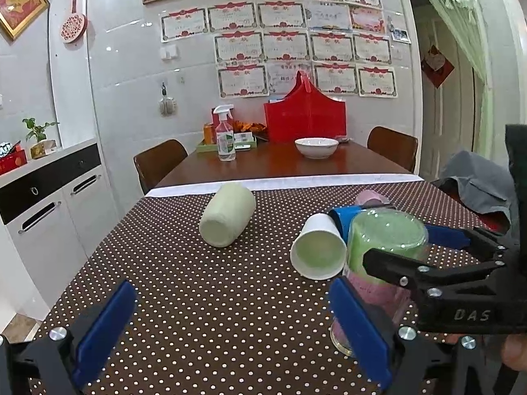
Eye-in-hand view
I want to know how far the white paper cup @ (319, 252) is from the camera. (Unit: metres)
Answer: 0.322 metres
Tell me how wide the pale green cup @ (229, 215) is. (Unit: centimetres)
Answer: 7.4 centimetres
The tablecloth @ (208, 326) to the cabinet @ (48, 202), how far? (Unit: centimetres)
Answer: 118.9 centimetres
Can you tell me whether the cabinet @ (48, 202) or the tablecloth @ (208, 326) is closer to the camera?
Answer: the tablecloth
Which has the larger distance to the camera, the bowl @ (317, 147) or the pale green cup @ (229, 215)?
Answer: the bowl
